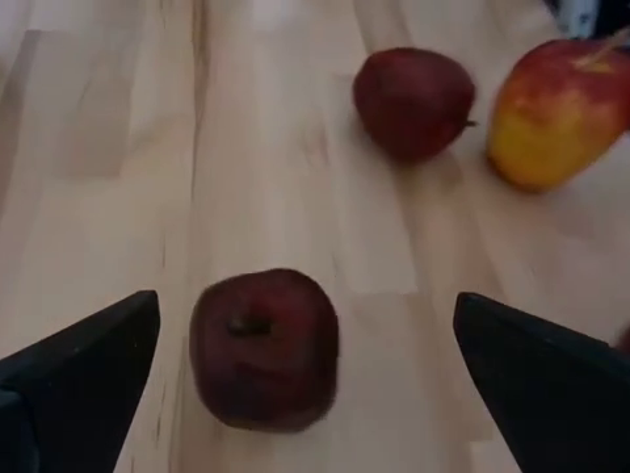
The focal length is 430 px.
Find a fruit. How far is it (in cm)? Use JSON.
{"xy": [263, 340], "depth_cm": 15.2}
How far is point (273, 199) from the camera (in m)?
0.27
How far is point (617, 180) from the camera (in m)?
0.30
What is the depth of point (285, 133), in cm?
30.1
